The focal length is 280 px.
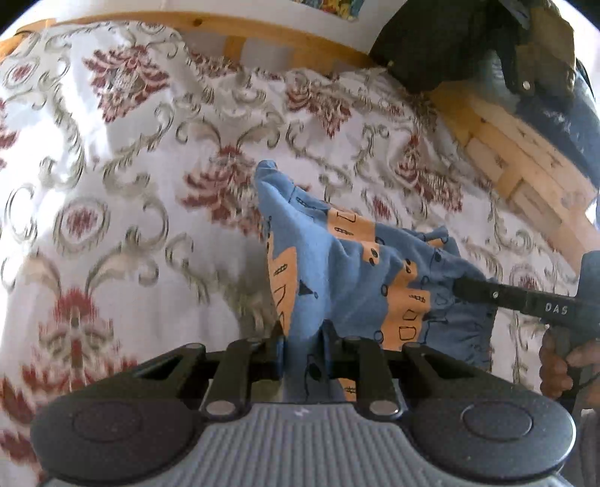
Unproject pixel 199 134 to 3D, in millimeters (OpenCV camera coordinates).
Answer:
(-148, -179, 350)

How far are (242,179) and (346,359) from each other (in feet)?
0.988

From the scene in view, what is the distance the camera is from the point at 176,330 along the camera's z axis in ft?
0.626

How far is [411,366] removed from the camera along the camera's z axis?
0.263ft

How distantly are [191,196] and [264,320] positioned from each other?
0.170m

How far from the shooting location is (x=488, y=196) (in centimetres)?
42.5

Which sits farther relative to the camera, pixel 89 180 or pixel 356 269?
pixel 89 180

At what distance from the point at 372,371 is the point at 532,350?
1.307ft

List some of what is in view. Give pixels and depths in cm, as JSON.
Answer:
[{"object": "bed cover", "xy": [123, 187], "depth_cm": 25.4}, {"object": "pants", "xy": [349, 269], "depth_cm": 15.9}]

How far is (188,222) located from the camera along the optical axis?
0.876 feet

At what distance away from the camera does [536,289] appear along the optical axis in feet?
1.085

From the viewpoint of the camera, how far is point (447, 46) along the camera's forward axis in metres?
0.405

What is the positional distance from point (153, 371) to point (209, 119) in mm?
370

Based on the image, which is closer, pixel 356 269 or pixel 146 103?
pixel 356 269

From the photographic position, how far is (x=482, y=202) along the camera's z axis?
42.3 cm

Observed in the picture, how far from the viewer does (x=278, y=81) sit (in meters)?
0.483

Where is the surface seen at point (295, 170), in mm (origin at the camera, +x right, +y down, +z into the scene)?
(-12, -132, 397)

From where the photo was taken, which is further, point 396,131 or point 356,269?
point 396,131
